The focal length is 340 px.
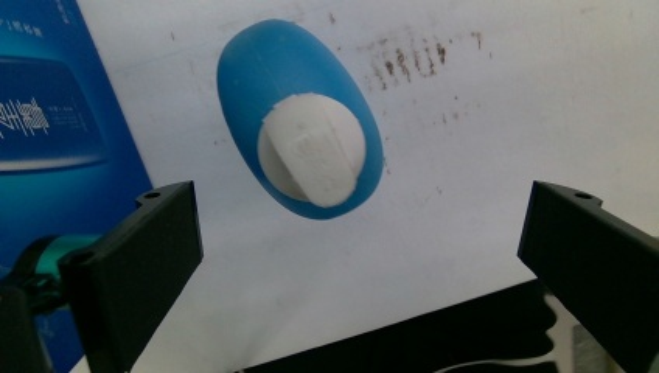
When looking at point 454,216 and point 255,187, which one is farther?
point 454,216

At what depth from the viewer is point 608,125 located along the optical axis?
1.014 ft

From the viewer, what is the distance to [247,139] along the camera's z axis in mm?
117

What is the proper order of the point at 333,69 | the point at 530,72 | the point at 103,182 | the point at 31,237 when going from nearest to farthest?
the point at 333,69 → the point at 31,237 → the point at 103,182 → the point at 530,72

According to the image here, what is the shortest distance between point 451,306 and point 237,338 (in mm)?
216

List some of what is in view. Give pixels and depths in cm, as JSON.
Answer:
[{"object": "bottle", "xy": [300, 76], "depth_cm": 11.3}, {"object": "blue box", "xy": [47, 117], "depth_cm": 18.8}]

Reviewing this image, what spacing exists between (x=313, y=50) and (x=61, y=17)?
21.4cm

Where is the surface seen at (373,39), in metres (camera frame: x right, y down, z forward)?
(0.036, -0.120, 0.274)

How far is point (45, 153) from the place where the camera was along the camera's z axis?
0.18m

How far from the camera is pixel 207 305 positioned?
1.042 feet

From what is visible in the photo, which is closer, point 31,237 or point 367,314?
point 31,237

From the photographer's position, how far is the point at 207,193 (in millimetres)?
293

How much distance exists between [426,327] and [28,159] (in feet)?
1.13

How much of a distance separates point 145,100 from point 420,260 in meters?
0.28

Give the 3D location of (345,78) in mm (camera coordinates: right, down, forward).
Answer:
(6, -40, 125)

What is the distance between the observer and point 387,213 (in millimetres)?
311

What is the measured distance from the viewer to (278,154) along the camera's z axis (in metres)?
0.11

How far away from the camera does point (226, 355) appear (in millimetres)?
332
